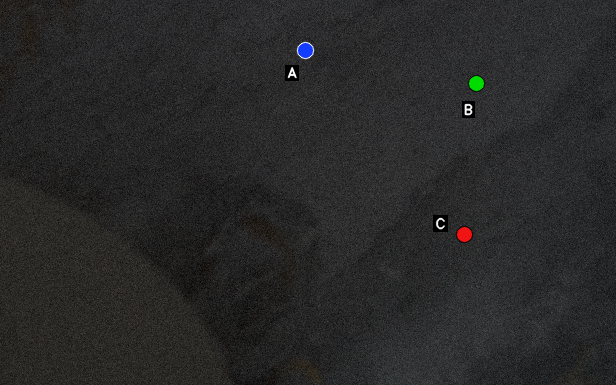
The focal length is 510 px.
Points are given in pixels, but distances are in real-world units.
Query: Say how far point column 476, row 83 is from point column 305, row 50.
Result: ~3.2 cm
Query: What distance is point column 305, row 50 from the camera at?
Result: ~9.3 cm
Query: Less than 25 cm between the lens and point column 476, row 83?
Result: yep
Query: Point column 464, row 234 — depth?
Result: ~10.4 cm
